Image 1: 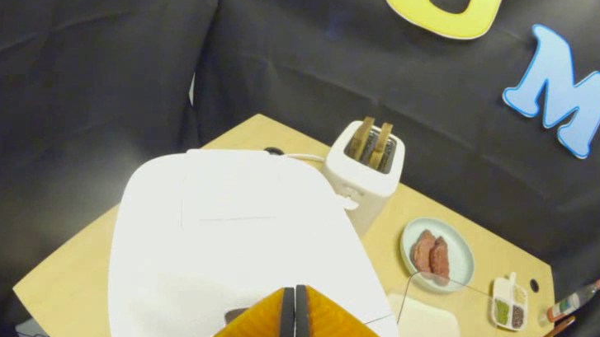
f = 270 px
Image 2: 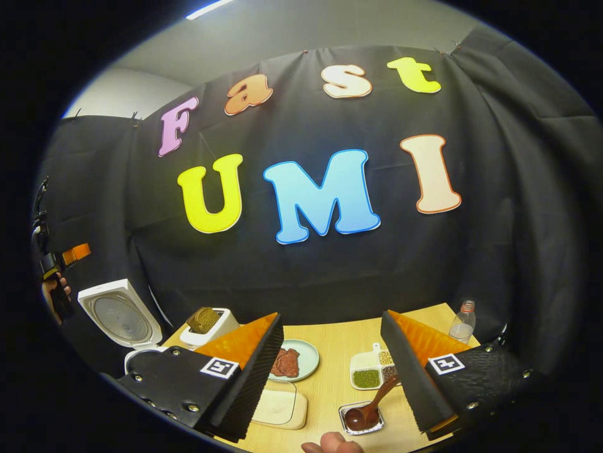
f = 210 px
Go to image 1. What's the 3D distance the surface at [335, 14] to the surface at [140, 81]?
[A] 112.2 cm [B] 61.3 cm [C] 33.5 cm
[B]
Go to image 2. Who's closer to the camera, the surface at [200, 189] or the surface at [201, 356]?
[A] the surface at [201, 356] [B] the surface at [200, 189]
[A]
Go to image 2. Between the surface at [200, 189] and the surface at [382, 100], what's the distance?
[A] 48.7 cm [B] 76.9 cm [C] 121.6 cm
[B]
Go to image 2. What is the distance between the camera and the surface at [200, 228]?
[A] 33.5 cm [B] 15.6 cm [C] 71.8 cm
[C]
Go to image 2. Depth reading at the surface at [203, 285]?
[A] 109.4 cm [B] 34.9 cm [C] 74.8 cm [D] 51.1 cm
[C]
